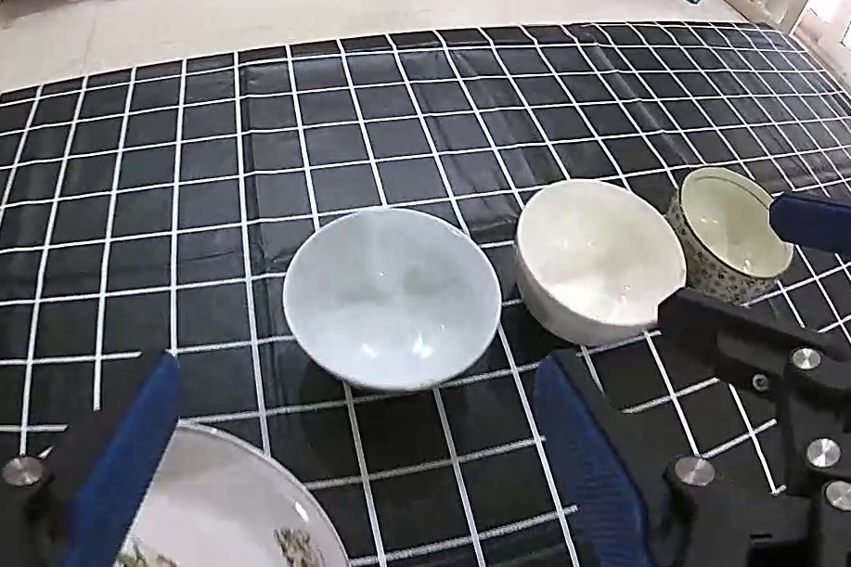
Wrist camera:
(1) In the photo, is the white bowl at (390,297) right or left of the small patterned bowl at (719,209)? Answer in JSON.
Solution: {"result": "left"}
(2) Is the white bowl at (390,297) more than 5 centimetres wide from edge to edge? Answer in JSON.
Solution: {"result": true}
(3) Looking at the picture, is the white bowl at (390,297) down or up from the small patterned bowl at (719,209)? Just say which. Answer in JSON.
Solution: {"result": "down"}
